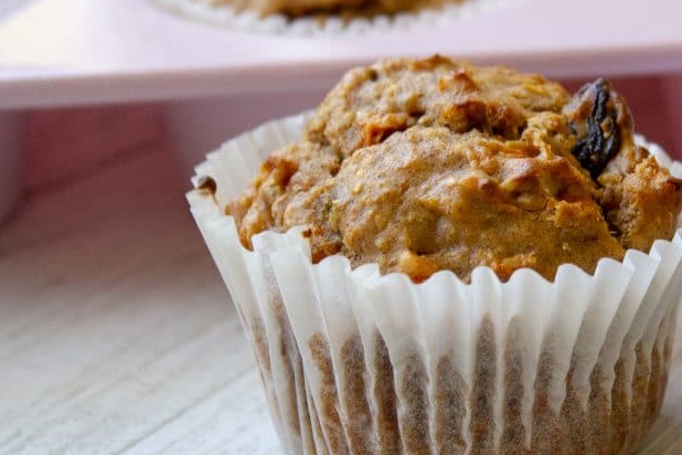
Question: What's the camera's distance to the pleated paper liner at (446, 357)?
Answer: 291 mm.

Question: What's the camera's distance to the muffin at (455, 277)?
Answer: 282 mm.

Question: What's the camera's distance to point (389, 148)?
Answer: 302 mm.

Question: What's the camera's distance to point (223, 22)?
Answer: 382 mm.

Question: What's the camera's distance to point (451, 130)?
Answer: 304 mm.

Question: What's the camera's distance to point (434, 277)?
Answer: 282 mm.

